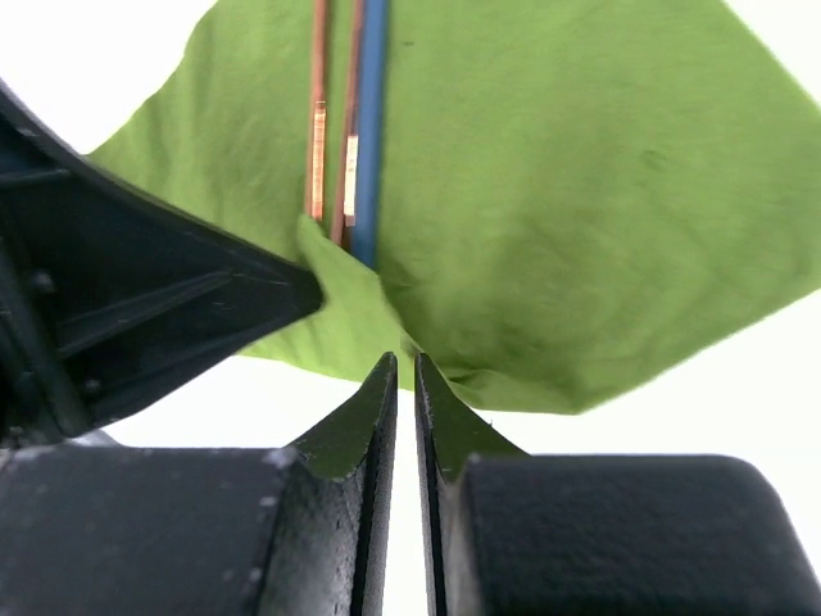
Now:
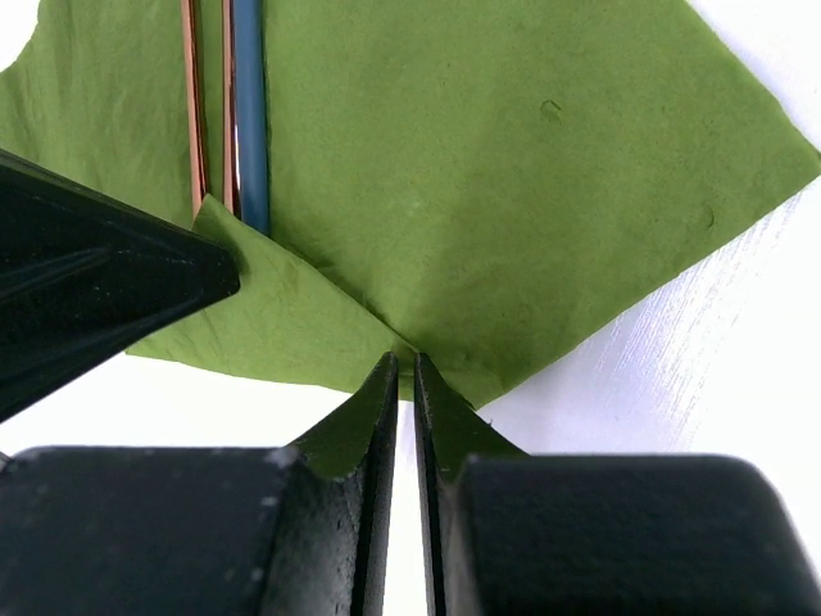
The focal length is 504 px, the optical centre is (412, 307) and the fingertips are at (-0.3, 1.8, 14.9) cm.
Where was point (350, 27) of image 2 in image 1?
[468, 74]
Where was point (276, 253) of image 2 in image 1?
[364, 272]
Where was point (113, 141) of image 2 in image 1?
[237, 161]
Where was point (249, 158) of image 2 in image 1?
[362, 184]
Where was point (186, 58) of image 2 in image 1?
[312, 93]
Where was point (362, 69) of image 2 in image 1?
[475, 111]
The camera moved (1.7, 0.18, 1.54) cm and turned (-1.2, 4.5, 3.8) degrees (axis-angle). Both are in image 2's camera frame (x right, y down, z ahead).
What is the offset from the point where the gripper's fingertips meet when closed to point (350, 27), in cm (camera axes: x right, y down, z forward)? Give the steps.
Same point in image 1: (468, 74)
Lens distortion: small
Without the rotation = (468, 74) rotated by (1.2, -4.5, -3.8) degrees = (413, 60)
Parallax in x = 413 - 350 = 63 px
Pixels from centre = 413 - 412 = 1 px
Depth = (focal length * move right - pixels from centre * move ahead) / parallax = (504 * 1.7 - 1 * 1.54) / 63 = (856.8 - 1.54) / 63 = 855.26 / 63 = 13.6 cm
Right of the camera = (x - centre x) * depth / focal length = (350 - 412) * 13.6 / 504 = -1.7 cm
Down from the camera = (y - centre y) * depth / focal length = (27 - 307) * 13.6 / 504 = -7.6 cm
From the fingertips = (right, down, depth) - fingertips = (-1.7, -7.6, 13.6) - (-0.3, 1.8, 14.9) = (-1.4, -9.4, -1.3) cm
Between the fingers? no
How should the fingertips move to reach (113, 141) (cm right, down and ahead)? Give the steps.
Same point in image 1: (237, 161)
Lens distortion: small
Without the rotation = (237, 161) rotated by (1.2, -4.5, -3.8) degrees = (180, 158)
Parallax in x = 180 - 113 = 67 px
Pixels from centre = 180 - 412 = -232 px
Depth = (focal length * move right - pixels from centre * move ahead) / parallax = (504 * 1.7 - (-232) * 1.54) / 67 = (856.8 - (-357.28)) / 67 = 1214.08 / 67 = 18.1 cm
Right of the camera ~ -10.9 cm
Down from the camera ~ -6.0 cm
From the fingertips = (right, down, depth) - fingertips = (-10.9, -6.0, 18.1) - (-0.3, 1.8, 14.9) = (-10.6, -7.8, 3.2) cm
Between the fingers? no
